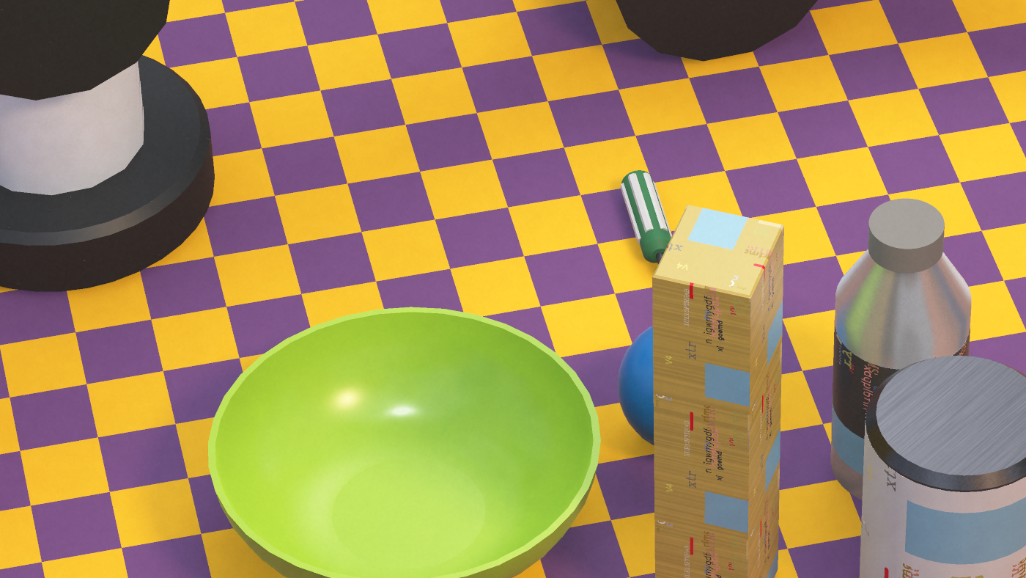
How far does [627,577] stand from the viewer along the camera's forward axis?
1.795 metres

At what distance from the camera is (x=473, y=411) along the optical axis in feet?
6.069

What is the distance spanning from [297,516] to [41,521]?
107mm

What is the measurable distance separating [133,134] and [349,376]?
16.5 centimetres

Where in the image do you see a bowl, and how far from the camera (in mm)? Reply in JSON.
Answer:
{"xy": [404, 448], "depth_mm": 1847}

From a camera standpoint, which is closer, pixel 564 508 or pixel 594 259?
pixel 564 508

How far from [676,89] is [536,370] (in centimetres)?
23.1

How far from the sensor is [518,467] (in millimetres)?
1831

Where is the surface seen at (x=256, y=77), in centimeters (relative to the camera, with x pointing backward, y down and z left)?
(-203.3, -9.8, 11.8)

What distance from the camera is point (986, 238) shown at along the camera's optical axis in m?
1.938

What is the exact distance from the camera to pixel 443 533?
5.939 feet

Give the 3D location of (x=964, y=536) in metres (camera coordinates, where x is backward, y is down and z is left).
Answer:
(-1.695, 0.095, -0.173)

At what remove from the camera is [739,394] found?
167.3 centimetres

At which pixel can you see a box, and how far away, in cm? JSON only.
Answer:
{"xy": [717, 397], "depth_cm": 167.8}

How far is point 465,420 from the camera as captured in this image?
185.0 centimetres

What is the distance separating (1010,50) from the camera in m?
2.032

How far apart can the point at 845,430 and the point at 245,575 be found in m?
0.252

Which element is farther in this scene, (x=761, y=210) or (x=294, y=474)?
(x=761, y=210)
